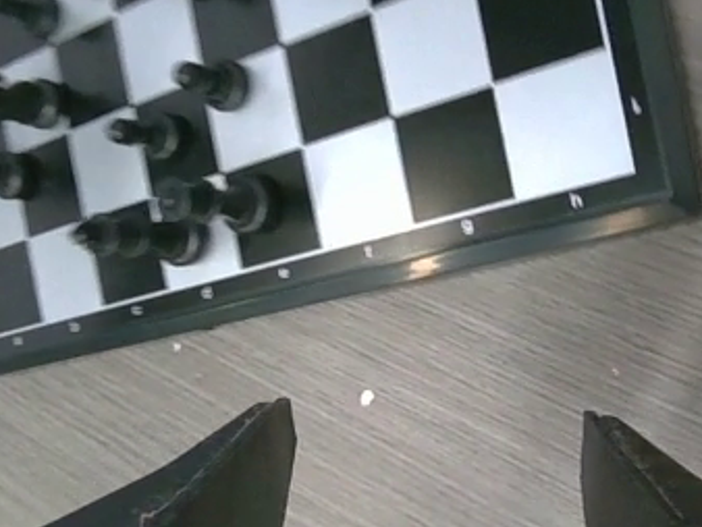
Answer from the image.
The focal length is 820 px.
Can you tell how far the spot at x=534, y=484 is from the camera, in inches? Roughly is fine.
It's 9in away.

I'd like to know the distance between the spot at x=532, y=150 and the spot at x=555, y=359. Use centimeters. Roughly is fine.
Best guess: 6cm.

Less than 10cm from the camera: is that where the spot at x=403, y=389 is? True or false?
False.

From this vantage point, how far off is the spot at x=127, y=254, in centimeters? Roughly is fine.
About 28cm.

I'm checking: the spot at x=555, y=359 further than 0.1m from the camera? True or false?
True.

